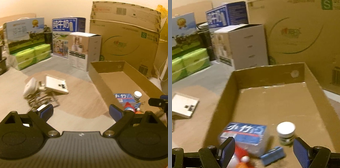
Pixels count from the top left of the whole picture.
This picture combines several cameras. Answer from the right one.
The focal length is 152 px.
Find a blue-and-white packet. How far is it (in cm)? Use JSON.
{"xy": [244, 133], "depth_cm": 25.6}
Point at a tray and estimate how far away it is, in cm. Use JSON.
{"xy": [321, 93], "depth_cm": 29.5}
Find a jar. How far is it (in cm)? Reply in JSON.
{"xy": [285, 131], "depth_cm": 25.4}
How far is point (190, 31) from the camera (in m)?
0.615
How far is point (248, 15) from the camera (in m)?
0.489
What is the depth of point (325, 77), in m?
0.387
